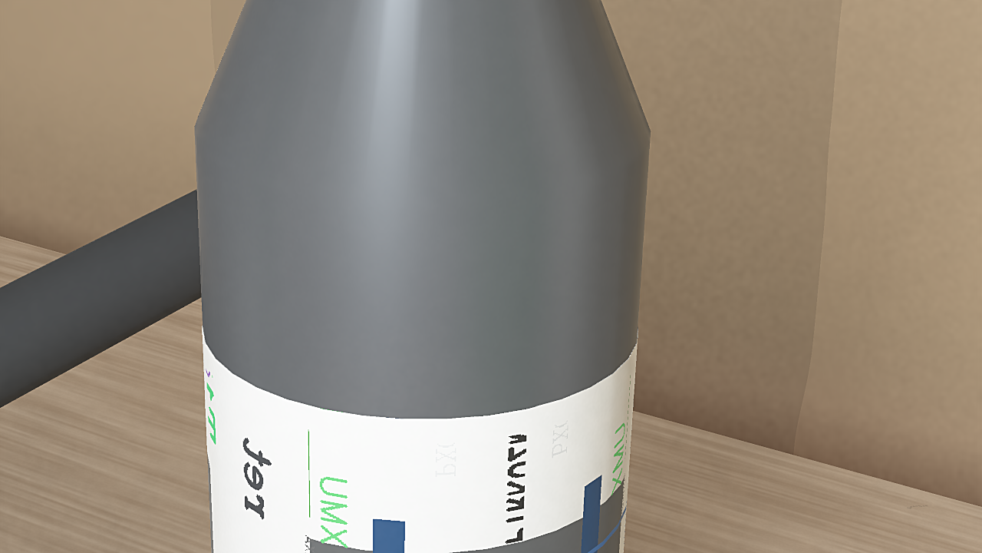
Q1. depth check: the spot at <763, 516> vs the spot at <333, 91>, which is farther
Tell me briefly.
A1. Looks like the spot at <763, 516>.

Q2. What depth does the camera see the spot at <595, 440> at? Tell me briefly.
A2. Somewhere near 28.1 centimetres.

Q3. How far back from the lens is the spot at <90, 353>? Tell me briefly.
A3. The depth is 35.6 centimetres.

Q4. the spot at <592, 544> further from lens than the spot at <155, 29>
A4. no

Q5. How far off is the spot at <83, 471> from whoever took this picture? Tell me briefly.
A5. Estimated at 54.9 centimetres.

